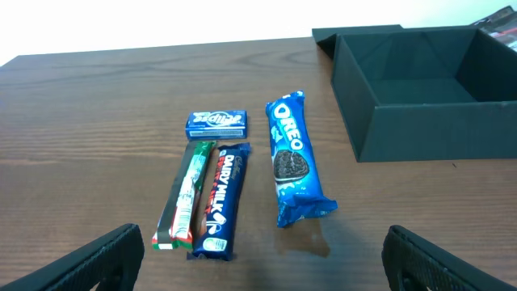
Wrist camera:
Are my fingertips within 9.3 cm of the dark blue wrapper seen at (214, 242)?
nope

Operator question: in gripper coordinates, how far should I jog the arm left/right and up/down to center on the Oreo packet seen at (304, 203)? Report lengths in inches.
It's 1.5 in right and 2.9 in down.

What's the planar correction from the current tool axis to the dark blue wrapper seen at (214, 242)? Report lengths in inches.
Shift 1.5 in left and 4.0 in down.

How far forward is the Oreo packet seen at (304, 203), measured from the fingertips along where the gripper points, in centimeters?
Roughly 11.4 cm.

